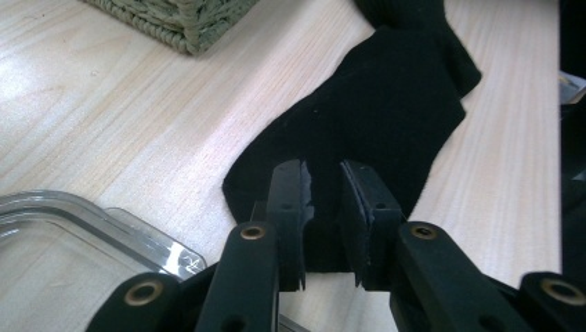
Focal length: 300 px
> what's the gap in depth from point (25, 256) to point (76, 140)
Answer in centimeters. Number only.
2.3
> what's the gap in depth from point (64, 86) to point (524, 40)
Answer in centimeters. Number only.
9.4
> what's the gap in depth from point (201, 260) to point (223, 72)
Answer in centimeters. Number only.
4.4
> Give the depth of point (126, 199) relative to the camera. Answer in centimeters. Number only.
11.4
